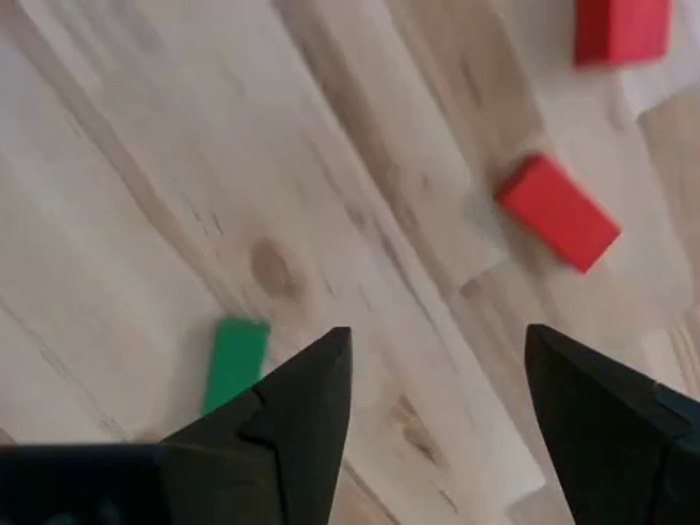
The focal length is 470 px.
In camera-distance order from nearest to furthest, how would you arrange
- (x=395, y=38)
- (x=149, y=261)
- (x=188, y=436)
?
(x=188, y=436) < (x=395, y=38) < (x=149, y=261)

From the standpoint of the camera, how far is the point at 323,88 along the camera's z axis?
0.719ft

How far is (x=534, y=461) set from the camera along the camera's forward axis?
0.932ft

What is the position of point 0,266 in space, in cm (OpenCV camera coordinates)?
(-15.9, 0.2, 23.3)

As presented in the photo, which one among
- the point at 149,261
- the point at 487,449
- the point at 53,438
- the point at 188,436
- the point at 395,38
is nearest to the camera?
the point at 188,436

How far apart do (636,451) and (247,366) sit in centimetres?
20.4

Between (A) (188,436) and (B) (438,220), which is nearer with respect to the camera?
(A) (188,436)

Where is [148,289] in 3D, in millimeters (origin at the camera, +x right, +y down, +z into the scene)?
(-97, 13, 239)

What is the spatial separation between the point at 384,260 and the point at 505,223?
0.066 m

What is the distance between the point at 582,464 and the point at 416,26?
0.650 feet

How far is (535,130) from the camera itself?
0.746 feet

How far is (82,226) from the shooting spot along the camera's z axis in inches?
9.05

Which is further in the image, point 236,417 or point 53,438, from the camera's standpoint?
point 53,438

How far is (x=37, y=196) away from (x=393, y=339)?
7.10 inches

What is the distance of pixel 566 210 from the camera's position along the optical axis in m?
0.223

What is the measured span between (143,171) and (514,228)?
0.598 ft

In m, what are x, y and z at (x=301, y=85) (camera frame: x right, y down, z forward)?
(-0.022, -0.081, 0.218)

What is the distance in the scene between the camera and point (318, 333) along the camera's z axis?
9.87 inches

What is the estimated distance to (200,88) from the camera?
217 millimetres

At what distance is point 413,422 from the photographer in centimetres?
27.1

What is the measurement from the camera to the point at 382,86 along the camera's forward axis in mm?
220

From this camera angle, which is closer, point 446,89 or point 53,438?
point 446,89

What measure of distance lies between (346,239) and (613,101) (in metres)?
0.152
